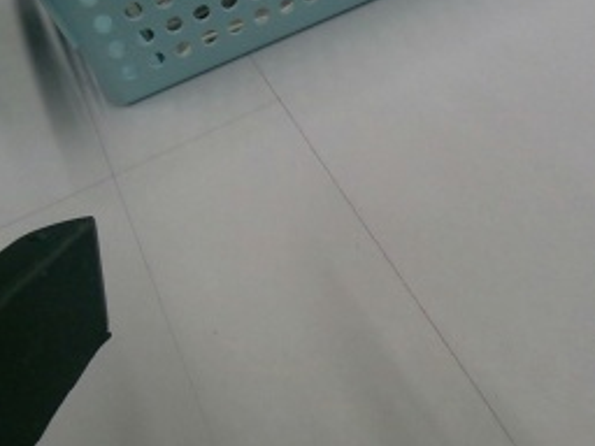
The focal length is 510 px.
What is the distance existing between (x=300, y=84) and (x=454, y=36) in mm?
88

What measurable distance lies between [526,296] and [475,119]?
0.090 metres

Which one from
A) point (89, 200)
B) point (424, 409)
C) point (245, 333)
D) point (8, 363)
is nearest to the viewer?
point (8, 363)

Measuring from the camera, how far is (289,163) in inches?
9.51

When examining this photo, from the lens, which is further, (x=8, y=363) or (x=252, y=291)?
(x=252, y=291)

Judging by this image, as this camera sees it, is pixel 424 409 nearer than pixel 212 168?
Yes

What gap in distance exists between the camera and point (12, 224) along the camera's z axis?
0.801ft

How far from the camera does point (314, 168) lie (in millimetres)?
238

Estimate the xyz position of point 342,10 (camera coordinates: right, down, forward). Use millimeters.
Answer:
(26, -122, 284)

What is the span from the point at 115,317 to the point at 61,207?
6.8 cm

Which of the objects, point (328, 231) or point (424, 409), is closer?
point (424, 409)

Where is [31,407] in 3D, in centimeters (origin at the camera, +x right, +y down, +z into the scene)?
(-3.6, 2.5, 7.0)

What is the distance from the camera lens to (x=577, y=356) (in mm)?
184

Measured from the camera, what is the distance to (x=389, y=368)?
0.190 m

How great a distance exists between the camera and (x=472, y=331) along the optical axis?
193 mm

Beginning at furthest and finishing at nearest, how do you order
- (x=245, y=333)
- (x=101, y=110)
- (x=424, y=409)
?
(x=101, y=110), (x=245, y=333), (x=424, y=409)

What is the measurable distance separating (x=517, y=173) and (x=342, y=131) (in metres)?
0.083

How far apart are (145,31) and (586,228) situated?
0.220 meters

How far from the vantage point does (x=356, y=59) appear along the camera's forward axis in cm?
26.9

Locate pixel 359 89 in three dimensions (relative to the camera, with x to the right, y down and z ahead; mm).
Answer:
(32, -69, 259)

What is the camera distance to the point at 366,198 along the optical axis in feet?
0.745

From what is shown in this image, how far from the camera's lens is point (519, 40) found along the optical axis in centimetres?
26.2

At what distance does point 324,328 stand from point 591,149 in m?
0.146
